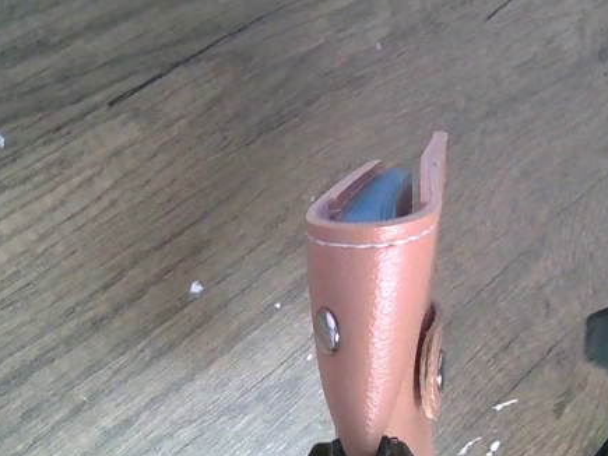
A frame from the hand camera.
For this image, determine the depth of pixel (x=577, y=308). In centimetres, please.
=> 30.4
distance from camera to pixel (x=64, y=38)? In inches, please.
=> 8.3
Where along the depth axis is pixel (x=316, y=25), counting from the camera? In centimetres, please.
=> 24.9
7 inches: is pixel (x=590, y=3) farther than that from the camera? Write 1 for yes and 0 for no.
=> 1
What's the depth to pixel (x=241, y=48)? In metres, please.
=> 0.236
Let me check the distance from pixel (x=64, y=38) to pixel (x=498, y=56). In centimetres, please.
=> 20.5
